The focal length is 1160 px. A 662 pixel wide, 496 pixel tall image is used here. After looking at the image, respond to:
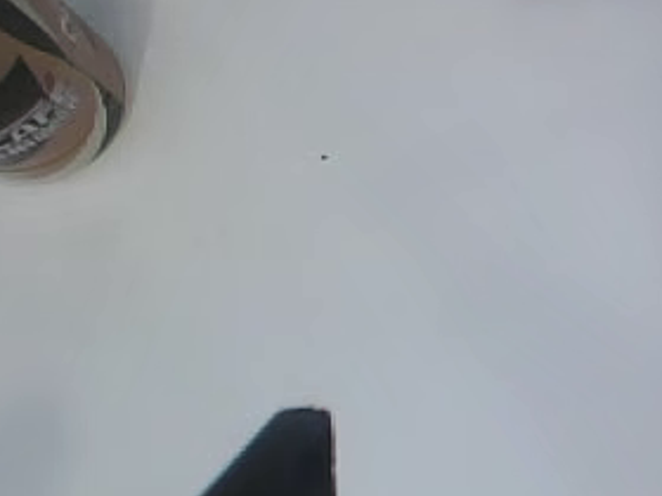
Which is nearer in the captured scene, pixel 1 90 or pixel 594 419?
pixel 1 90

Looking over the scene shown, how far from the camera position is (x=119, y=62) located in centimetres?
41.1

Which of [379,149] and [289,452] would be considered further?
[379,149]

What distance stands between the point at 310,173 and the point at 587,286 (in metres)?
0.101

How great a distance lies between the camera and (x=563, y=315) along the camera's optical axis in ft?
1.258

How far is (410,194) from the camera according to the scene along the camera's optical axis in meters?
0.394

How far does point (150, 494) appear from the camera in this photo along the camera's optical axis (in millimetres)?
392

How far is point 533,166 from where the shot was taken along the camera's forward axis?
15.38 inches

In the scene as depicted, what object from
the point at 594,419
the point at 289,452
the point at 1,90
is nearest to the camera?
the point at 289,452

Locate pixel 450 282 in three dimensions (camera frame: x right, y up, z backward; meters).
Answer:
(0.040, -0.012, -0.389)

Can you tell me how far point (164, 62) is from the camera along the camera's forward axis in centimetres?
41.0

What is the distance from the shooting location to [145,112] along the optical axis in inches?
16.08

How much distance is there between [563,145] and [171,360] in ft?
0.489

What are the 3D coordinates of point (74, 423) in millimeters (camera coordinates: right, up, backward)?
(-81, -56, -397)

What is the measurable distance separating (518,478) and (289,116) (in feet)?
0.471

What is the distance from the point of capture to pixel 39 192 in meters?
0.408

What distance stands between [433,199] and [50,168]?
122mm

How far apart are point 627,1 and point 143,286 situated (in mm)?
192

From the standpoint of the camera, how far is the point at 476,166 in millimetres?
393

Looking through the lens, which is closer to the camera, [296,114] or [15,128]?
[15,128]

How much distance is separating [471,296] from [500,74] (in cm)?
7.8

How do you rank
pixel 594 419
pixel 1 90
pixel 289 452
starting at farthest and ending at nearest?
1. pixel 594 419
2. pixel 1 90
3. pixel 289 452

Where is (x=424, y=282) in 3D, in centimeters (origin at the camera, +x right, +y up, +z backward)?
(3.1, -1.2, -39.0)
